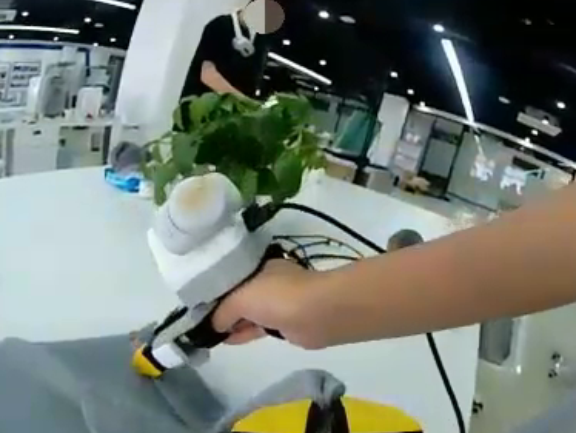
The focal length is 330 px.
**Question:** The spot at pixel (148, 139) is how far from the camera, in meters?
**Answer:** 2.933 m

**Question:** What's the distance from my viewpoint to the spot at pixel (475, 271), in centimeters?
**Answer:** 15.0 cm

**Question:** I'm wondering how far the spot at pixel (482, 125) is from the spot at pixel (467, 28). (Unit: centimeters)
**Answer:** 217.5 cm

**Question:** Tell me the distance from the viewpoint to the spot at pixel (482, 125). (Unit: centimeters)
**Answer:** 481.7 cm

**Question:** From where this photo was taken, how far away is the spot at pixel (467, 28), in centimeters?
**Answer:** 316.9 cm

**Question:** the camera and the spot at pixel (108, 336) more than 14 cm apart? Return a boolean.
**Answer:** true

